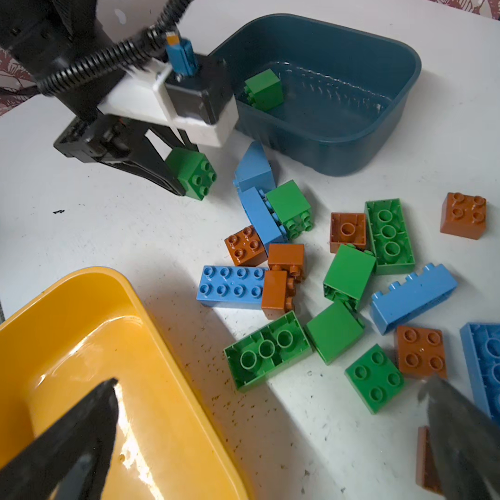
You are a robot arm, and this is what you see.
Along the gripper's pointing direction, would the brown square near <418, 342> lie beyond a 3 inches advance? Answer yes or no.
Yes
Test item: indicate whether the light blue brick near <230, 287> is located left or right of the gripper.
The answer is left.
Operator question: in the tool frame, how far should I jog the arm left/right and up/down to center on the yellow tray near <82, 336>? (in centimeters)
The sideways and vertical offset from the gripper's axis to the yellow tray near <82, 336> is 17.8 centimeters to the left and 13.9 centimeters down.
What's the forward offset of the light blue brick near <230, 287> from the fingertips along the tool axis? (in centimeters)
16.4 centimeters forward.
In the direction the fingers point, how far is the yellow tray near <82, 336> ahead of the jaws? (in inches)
6.1 inches along the approach axis.
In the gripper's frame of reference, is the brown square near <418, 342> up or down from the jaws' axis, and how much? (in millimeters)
The up/down offset of the brown square near <418, 342> from the tool axis, in the end effector's frame, is 95 millimeters down.
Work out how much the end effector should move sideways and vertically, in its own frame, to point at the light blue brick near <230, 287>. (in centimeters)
Shift 3.6 centimeters to the left and 9.3 centimeters down.
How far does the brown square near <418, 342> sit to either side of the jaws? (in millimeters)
About 109 millimeters to the right, I think.
